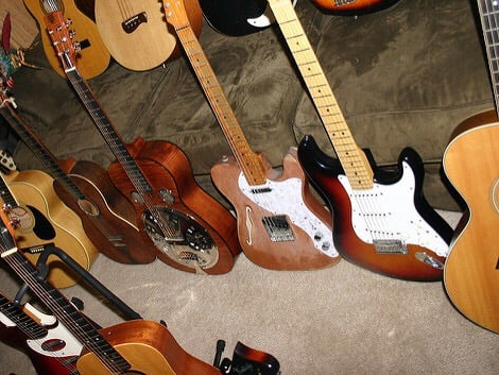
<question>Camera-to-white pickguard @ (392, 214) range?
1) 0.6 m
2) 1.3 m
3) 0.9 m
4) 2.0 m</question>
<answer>2</answer>
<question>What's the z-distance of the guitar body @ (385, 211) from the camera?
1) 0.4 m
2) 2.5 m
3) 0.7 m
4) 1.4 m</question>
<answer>4</answer>
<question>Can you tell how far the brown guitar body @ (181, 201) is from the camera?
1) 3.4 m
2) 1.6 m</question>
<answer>2</answer>
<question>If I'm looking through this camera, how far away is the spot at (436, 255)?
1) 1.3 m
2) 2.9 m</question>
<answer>1</answer>
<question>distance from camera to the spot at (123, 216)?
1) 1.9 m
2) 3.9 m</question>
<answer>1</answer>
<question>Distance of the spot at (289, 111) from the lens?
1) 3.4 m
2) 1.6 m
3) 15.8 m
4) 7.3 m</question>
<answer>2</answer>
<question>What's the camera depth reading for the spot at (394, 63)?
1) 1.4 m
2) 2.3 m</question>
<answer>1</answer>
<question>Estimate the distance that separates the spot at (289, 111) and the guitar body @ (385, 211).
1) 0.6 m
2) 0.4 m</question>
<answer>2</answer>
